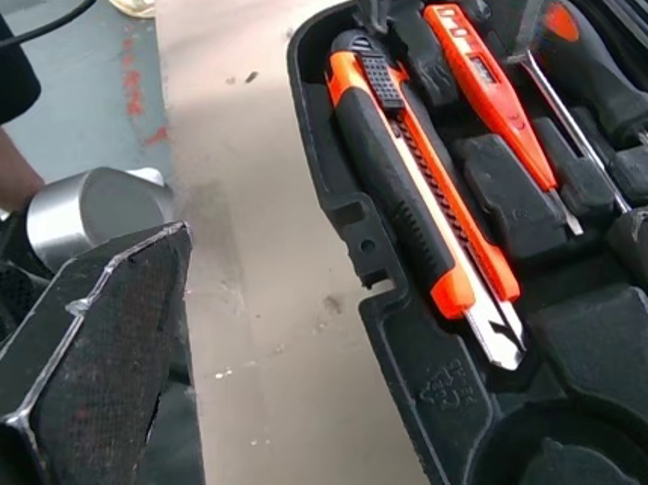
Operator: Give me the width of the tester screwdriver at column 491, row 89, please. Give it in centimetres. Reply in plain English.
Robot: The tester screwdriver at column 491, row 89 measures 1.8 centimetres across.
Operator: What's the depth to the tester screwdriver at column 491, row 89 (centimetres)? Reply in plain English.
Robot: Seen from the camera, the tester screwdriver at column 491, row 89 lies at a depth of 23.4 centimetres.
